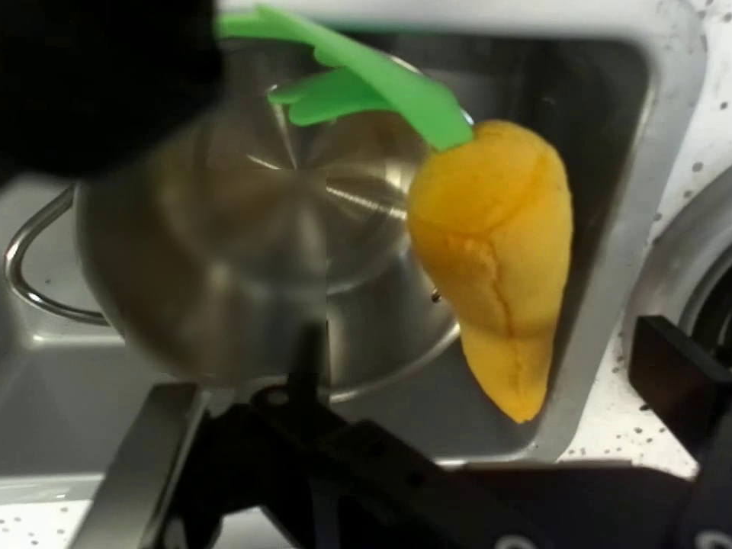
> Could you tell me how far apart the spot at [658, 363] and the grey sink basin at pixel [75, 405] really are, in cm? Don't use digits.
twenty-two centimetres
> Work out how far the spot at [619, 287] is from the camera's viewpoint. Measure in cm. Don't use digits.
eighteen centimetres
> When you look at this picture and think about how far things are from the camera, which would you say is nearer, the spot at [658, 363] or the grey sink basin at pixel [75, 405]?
the spot at [658, 363]
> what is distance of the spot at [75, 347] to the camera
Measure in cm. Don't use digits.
twenty-five centimetres
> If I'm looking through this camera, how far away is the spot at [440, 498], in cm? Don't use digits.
eight centimetres
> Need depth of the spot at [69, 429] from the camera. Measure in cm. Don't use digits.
twenty-three centimetres
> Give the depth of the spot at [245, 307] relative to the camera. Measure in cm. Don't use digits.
twenty centimetres
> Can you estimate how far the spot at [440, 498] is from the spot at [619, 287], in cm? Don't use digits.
twelve centimetres
